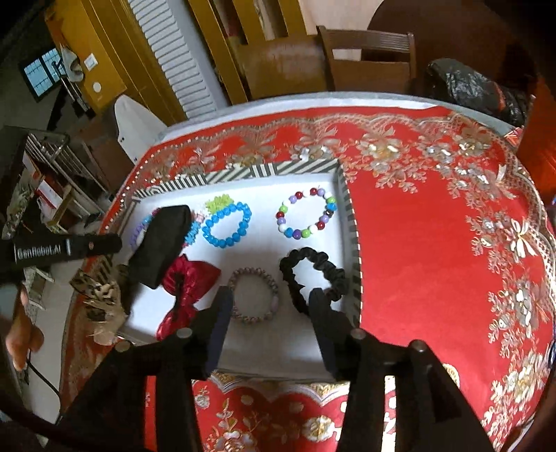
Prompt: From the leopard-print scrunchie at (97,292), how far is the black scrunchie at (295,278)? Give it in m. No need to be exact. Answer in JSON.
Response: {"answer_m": 0.21}

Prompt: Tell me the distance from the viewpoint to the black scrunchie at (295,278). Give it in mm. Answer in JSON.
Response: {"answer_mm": 204}

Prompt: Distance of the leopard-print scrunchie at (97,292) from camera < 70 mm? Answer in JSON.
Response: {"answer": false}

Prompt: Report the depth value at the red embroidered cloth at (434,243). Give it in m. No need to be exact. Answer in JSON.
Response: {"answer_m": 0.18}

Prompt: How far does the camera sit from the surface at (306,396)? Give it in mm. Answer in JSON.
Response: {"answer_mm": 145}

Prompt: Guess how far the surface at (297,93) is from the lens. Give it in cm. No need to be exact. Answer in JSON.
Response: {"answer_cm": 76}

